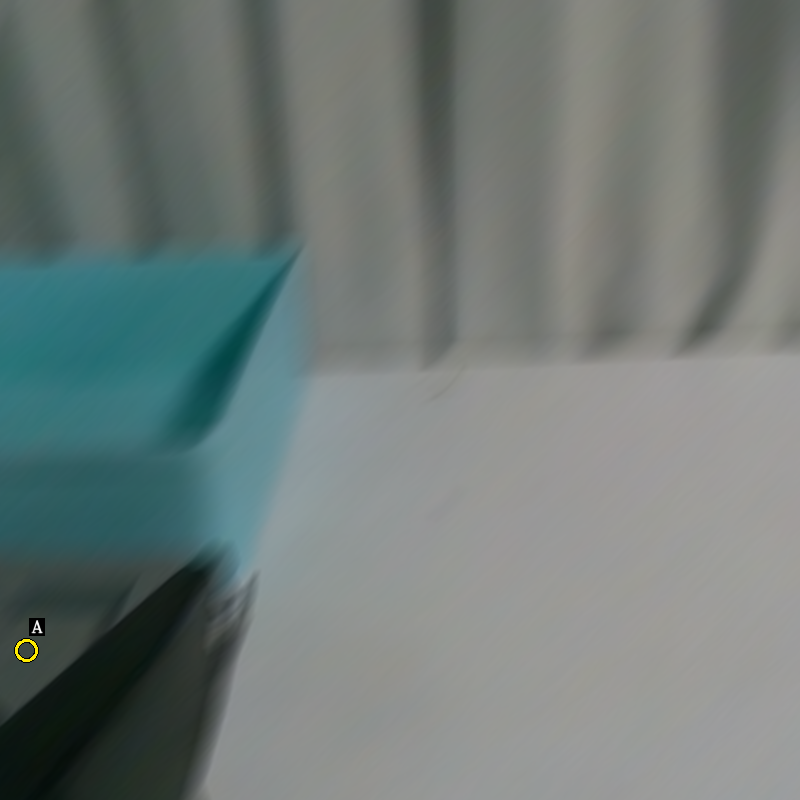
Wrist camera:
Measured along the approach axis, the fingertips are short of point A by 6 in.
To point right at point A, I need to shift 7 in left and 8 in down.
